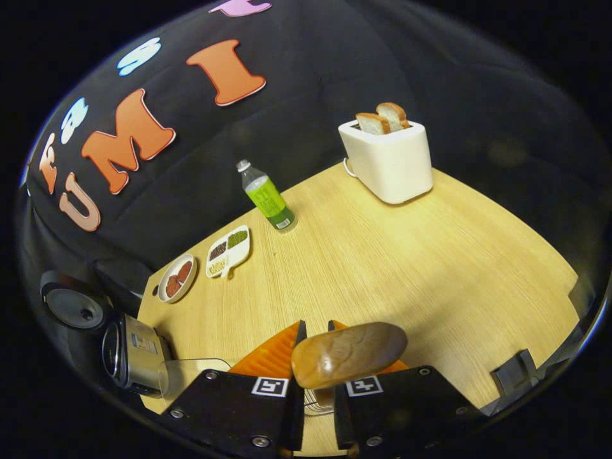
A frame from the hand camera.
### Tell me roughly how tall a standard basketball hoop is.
A standard basketball hoop's rim is about 3.05 metres (10 feet) above the floor.

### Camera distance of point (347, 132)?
0.368 m

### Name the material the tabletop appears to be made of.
Light-coloured wood or wood laminate

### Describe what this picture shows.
A fisheye view from a gripper holding a brown, bread-like object over a wooden table with a white toaster holding bread, a green-labelled bottle and divided dishes of food, in front of a black backdrop with colourful letters.

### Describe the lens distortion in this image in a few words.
Strong fisheye curvature with dark corners

